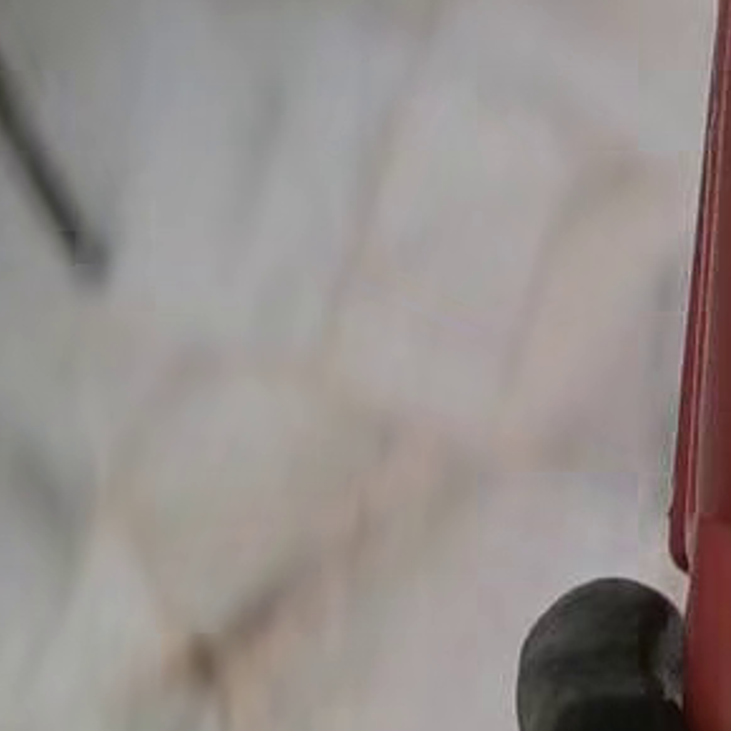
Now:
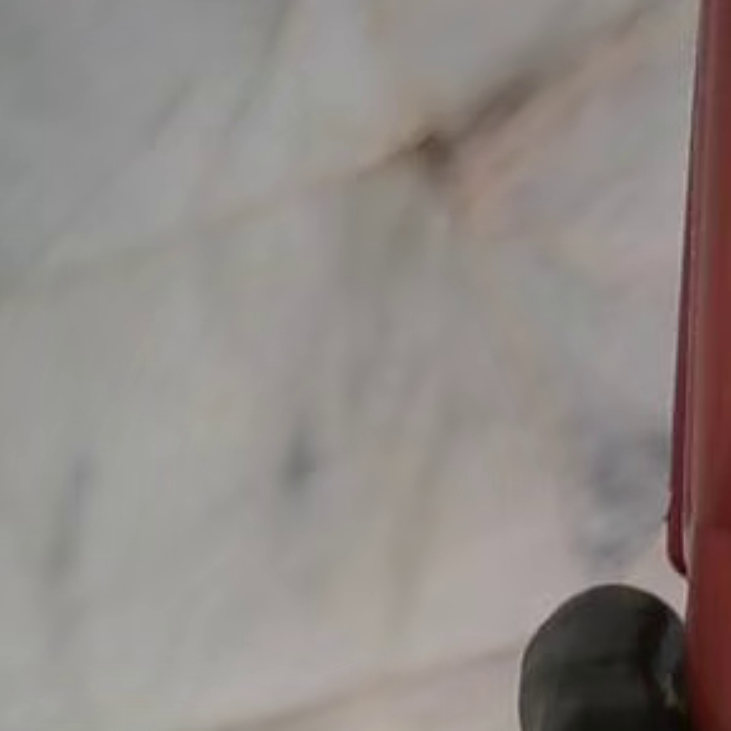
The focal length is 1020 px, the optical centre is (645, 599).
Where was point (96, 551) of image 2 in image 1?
out of view
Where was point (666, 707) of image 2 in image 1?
on the gripper
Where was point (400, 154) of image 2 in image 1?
[177, 645]
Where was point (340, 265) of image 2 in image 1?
out of view
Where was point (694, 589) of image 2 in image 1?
on the gripper
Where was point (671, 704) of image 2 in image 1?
on the gripper
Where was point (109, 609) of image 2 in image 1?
out of view
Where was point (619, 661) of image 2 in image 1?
on the gripper
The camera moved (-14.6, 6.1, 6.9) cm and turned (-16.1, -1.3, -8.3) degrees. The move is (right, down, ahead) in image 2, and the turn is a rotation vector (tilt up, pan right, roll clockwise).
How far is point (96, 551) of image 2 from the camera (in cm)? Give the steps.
In image 1: out of view, so can't triangulate
Depth by eye ≈ 69.6 cm
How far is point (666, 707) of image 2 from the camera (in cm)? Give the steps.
In image 1: it moves with the camera, so can't triangulate
Depth by eye ≈ 7.4 cm
